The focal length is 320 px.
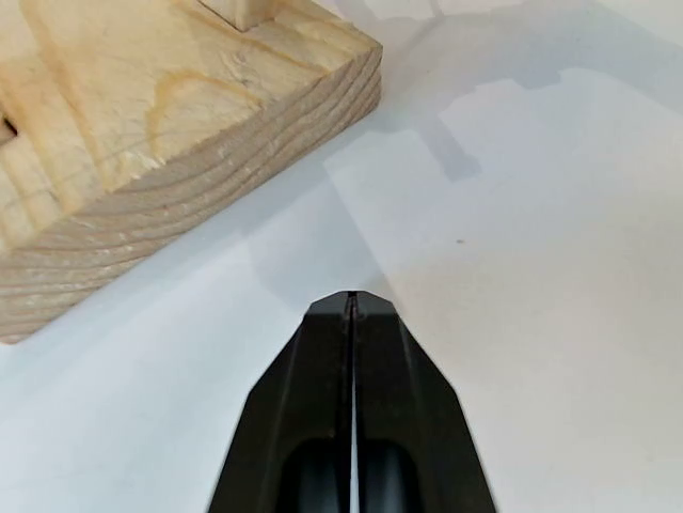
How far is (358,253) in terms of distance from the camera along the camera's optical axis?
12.0 cm

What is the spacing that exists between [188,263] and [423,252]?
8.6 centimetres

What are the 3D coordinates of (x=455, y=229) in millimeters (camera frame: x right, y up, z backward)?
(42, 20, -127)

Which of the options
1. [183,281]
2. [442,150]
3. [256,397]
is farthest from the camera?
[442,150]

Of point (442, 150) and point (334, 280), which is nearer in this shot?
point (334, 280)

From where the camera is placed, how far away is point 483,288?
118 mm

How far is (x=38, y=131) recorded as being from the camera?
0.099 metres

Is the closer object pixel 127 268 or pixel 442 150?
pixel 127 268

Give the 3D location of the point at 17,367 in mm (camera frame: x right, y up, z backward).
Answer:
(-107, -28, -103)

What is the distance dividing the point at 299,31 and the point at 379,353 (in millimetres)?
132

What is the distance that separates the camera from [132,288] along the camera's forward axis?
0.113 metres

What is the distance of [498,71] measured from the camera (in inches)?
6.56

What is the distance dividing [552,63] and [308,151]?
143mm

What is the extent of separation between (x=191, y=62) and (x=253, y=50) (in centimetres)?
2.3

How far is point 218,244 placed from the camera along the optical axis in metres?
0.120

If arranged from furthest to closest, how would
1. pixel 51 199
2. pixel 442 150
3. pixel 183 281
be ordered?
1. pixel 442 150
2. pixel 183 281
3. pixel 51 199

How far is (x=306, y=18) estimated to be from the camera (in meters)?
0.133

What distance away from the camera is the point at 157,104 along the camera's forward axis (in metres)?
0.105

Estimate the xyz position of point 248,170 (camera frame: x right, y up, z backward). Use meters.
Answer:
(-0.038, 0.041, -0.121)

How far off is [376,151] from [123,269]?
0.358 feet

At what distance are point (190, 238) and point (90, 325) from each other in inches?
1.69

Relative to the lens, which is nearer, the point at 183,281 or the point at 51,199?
the point at 51,199

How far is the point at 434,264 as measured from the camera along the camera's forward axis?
0.394 feet
